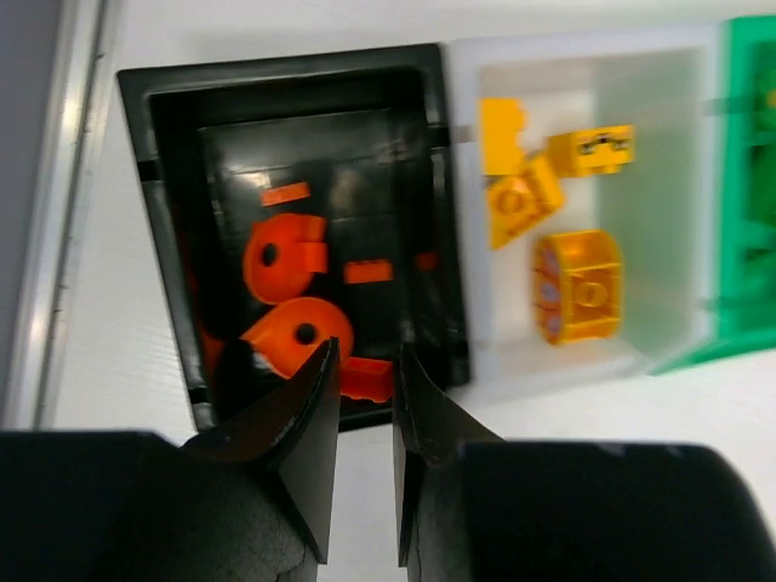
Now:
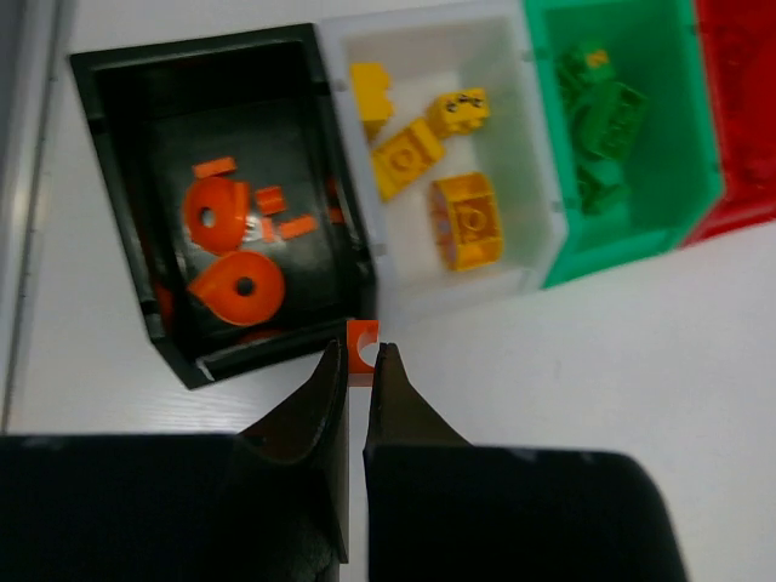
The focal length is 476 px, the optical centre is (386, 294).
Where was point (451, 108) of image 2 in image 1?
[587, 149]
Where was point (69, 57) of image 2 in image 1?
[117, 73]
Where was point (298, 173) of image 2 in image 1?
[383, 205]
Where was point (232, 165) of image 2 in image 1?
[306, 192]
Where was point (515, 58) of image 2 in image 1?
[697, 108]
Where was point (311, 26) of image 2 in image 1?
[437, 47]
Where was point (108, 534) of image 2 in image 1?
on the gripper
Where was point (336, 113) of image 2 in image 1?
[454, 169]
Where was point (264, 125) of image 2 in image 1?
[349, 141]
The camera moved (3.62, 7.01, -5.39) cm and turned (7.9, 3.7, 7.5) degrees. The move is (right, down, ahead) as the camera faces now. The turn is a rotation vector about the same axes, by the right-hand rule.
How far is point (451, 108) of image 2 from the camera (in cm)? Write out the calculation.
Same point in image 1: (587, 149)
Lens distortion: small
Corrected for the turn = (587, 149) rotated by (-7.9, -3.7, -7.5) degrees = (530, 199)
Parallax in y = 199 − 108 = 91 px
Pixels from centre = 199 − 294 = -95 px
Depth = (focal length × move down − pixels from centre × move ahead) ÷ parallax = (476 × 7.01 − (-95) × (-5.39)) ÷ 91 = (3336.76 − 512.05) ÷ 91 = 2824.71 ÷ 91 = 31.0 cm
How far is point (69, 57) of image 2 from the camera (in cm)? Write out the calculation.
Same point in image 1: (117, 73)
Lens distortion: small
Corrected for the turn = (117, 73) rotated by (-7.9, -3.7, -7.5) degrees = (67, 179)
Parallax in y = 179 − 57 = 122 px
Pixels from centre = 179 − 294 = -115 px
Depth = (focal length × move down − pixels from centre × move ahead) ÷ parallax = (476 × 7.01 − (-115) × (-5.39)) ÷ 122 = (3336.76 − 619.85) ÷ 122 = 2716.91 ÷ 122 = 22.3 cm
